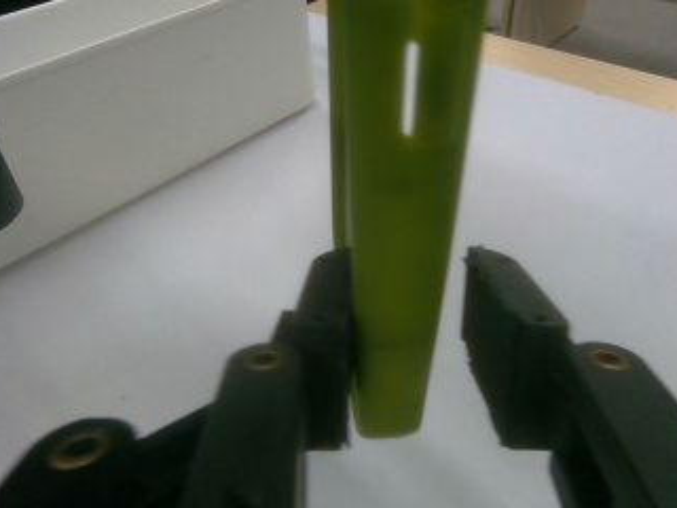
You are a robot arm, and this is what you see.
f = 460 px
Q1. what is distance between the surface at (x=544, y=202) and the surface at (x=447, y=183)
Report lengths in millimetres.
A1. 219

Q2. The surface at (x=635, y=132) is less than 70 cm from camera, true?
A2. Yes

